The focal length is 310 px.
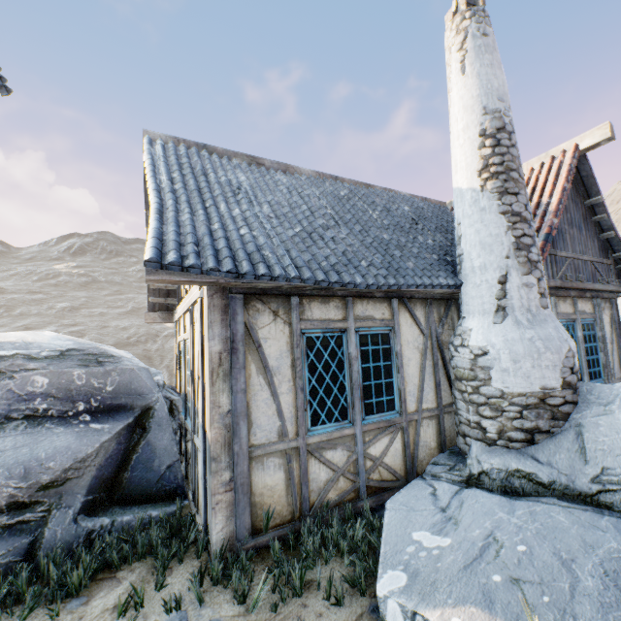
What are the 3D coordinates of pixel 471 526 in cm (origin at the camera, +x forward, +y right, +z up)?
(309, 160, -215)

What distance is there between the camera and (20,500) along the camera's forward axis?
343 centimetres

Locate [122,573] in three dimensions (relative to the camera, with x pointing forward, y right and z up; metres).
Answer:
(3.25, -1.97, -2.76)

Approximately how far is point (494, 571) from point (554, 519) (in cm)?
99

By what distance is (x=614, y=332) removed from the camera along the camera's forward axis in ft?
23.1

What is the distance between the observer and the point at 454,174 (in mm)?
5258

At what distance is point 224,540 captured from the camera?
3.35m

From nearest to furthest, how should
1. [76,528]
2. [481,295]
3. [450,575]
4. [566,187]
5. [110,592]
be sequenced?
1. [450,575]
2. [110,592]
3. [76,528]
4. [481,295]
5. [566,187]

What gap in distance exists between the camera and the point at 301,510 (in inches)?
148

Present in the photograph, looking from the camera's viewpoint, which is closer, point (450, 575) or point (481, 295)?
point (450, 575)

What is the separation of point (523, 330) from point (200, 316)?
4.30 metres

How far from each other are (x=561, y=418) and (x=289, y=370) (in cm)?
354

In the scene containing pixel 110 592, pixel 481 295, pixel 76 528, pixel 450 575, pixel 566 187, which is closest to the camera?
pixel 450 575

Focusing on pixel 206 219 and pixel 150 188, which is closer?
pixel 206 219

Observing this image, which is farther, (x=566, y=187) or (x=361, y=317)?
(x=566, y=187)

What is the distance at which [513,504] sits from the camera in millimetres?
3350

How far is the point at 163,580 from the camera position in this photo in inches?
116

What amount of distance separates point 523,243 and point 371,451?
3.72 metres

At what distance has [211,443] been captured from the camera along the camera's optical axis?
11.2 ft

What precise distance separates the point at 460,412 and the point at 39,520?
5.58 meters

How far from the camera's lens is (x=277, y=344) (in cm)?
388

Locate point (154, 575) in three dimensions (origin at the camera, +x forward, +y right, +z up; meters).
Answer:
(3.20, -1.60, -2.73)

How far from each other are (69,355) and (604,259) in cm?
1036
